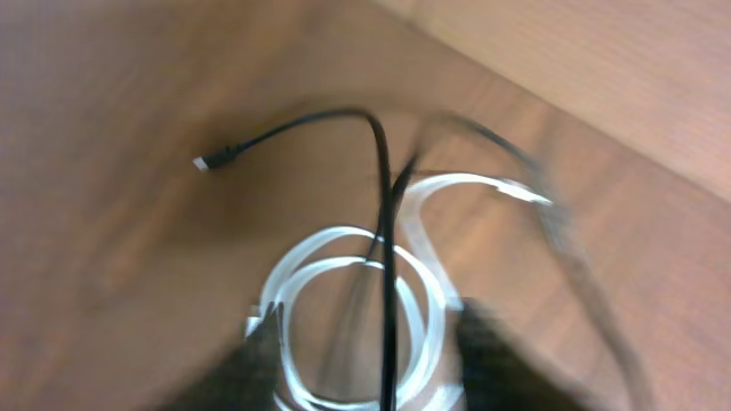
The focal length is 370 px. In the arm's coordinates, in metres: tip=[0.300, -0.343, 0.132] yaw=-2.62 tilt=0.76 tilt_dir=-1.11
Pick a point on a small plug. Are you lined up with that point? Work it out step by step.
Small plug: at (209, 161)
Going straight down, the gripper lands at: (348, 334)
Gap right in the picture ~ -0.095 m
Gap up in the picture ~ 0.107 m
Picture right, in the arm's axes = (cos(yaw), sin(yaw)) = (cos(-2.62), sin(-2.62)) = (-0.867, -0.498)
Picture up, in the arm's axes = (-sin(yaw), cos(yaw)) = (0.498, -0.867)
Move = gap right * picture right + gap up * picture up = -0.095 * (-0.867, -0.498) + 0.107 * (0.498, -0.867) = (0.136, -0.045) m
Goal = tip + move = (0.300, -0.343) + (0.136, -0.045) = (0.436, -0.388) m
Length of the move = sqrt(0.136**2 + (-0.045)**2) = 0.143 m
Lined up (within 0.02 m)? 0.143 >= 0.02, so no
